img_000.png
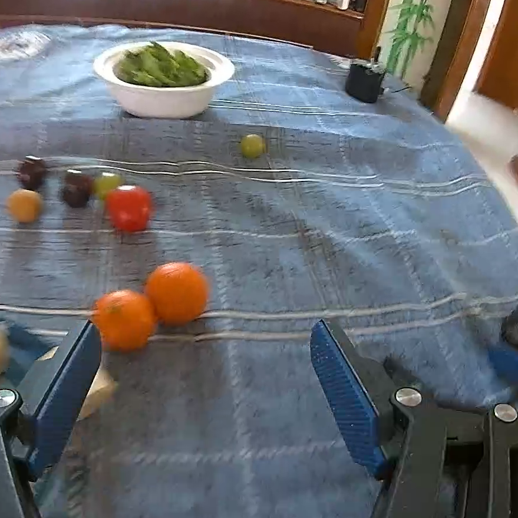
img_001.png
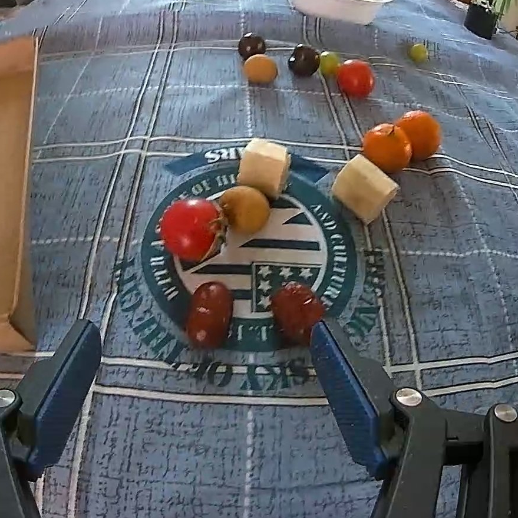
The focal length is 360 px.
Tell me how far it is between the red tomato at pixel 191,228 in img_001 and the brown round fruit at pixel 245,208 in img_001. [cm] 3.3 cm
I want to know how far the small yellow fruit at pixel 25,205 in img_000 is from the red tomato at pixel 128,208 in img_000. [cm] 8.7 cm
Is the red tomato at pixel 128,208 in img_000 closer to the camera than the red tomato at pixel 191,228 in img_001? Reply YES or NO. NO
